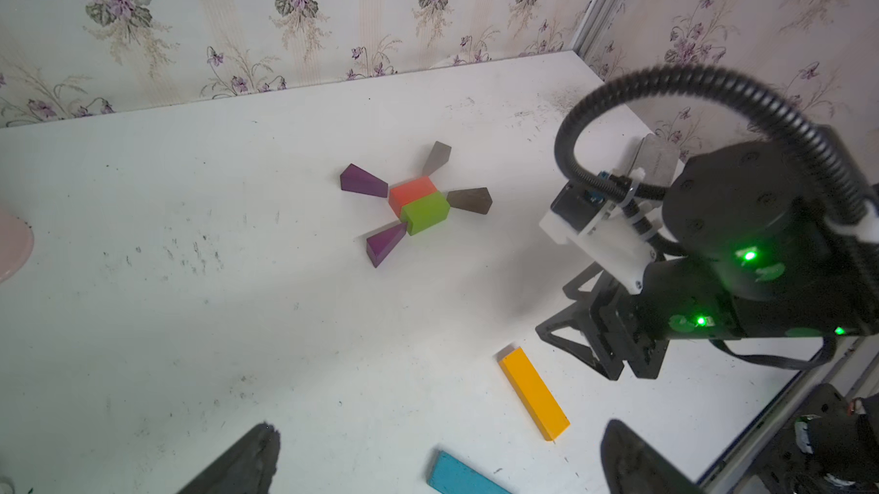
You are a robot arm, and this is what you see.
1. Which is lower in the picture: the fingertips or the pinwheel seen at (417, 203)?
the fingertips
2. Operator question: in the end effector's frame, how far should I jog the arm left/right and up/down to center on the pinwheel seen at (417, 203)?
left by 29 millimetres, then down by 53 millimetres
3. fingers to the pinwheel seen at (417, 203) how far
357 millimetres
